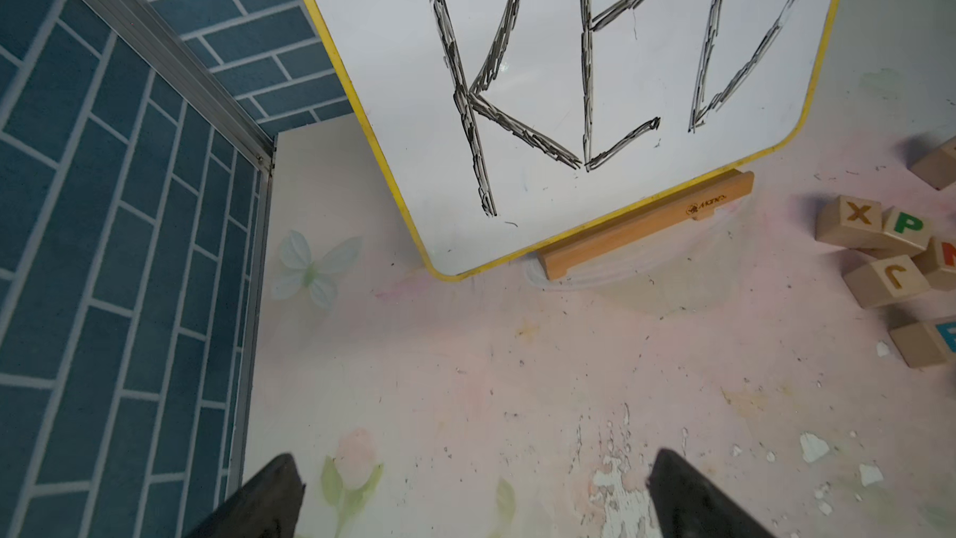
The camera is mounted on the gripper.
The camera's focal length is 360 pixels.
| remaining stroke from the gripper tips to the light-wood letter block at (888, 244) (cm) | 21 |
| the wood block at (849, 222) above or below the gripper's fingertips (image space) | above |
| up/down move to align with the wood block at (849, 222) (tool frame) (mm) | down: 29 |
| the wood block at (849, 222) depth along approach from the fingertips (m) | 0.22 |
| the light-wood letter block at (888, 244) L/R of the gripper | right |
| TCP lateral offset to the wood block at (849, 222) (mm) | right: 323 |
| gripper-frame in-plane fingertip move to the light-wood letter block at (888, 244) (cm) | right: 35 / down: 4 |
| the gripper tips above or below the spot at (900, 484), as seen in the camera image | above |
